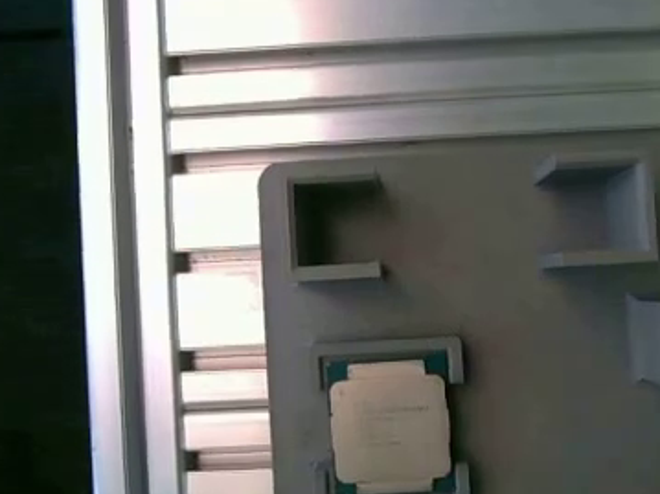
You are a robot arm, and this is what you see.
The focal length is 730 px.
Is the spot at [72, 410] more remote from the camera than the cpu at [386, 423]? Yep.
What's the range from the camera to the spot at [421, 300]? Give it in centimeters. That's 28.2 cm.
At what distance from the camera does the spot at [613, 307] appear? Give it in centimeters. 27.4 cm, roughly.
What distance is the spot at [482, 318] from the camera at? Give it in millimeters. About 279 mm.
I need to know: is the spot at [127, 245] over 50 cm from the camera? Nope.
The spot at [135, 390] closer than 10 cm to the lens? Nope.
